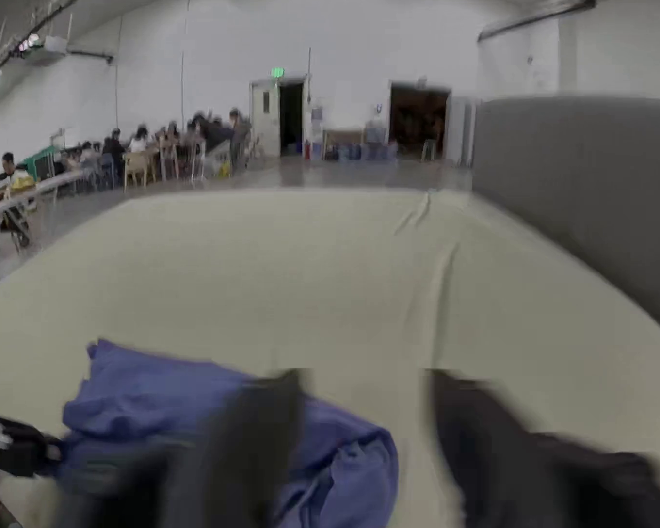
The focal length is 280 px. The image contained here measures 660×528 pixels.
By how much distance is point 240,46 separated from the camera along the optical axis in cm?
532.3

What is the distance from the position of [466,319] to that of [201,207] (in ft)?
3.570

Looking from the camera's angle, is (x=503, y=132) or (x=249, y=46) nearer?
(x=503, y=132)

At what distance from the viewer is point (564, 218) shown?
61.5 centimetres

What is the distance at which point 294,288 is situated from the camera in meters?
0.542

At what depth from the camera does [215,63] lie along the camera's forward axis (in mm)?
5508

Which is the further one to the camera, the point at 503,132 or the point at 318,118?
the point at 318,118

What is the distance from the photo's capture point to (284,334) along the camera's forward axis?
0.423 metres

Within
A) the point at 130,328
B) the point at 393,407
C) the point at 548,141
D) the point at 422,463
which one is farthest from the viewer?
the point at 548,141

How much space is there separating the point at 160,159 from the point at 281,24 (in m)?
4.364

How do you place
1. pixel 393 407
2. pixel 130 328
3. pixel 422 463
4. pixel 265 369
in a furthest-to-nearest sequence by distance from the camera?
1. pixel 130 328
2. pixel 265 369
3. pixel 393 407
4. pixel 422 463

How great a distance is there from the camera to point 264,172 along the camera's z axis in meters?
4.947

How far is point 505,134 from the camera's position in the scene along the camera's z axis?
88.4cm

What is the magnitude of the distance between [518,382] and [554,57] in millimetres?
8469

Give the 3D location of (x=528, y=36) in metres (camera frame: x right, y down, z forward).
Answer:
(5.508, -6.654, 4.639)

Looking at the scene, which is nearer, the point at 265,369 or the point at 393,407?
the point at 393,407

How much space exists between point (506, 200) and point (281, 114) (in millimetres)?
6818

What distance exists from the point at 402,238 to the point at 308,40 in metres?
7.106

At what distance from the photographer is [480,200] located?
1145 mm

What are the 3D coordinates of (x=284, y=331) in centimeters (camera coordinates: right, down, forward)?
(-7.3, 10.8, 42.9)

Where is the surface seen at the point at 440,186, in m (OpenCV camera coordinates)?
(1.742, -1.243, 4.043)

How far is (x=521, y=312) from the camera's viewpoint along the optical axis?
16.59 inches

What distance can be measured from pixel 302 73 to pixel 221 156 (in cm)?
325.4
